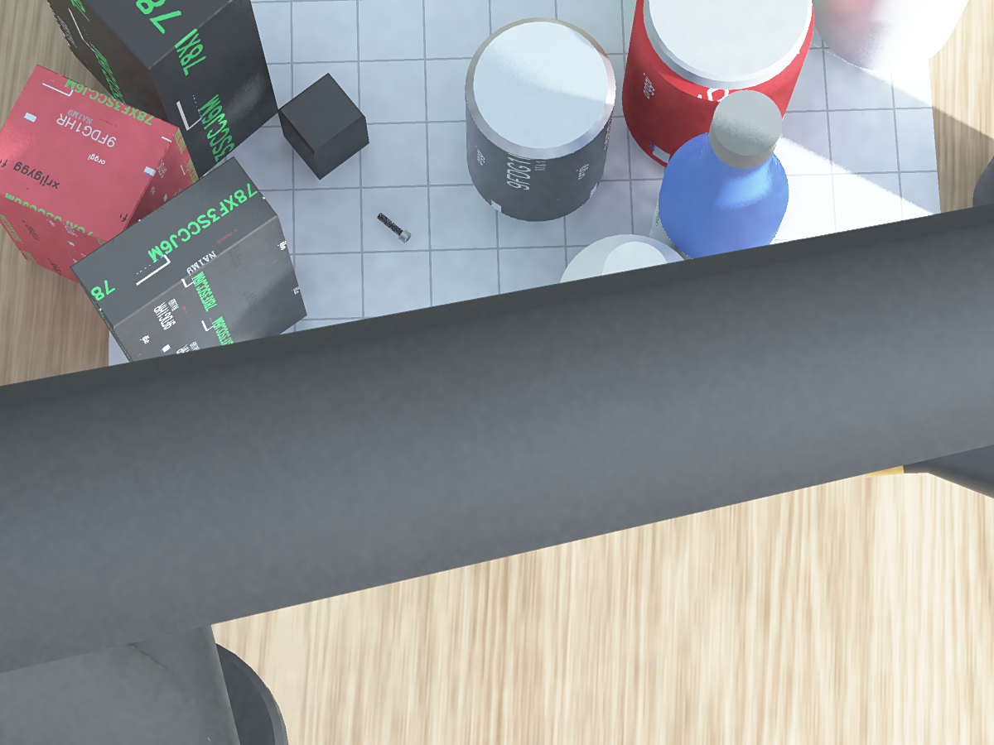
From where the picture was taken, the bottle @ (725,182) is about 1014 mm away.
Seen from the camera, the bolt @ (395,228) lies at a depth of 1204 mm.
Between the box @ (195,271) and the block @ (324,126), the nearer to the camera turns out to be the box.
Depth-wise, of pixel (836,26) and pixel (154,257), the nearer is pixel (154,257).
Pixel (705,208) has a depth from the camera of 1041 mm.
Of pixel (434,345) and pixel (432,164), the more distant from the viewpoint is pixel (432,164).
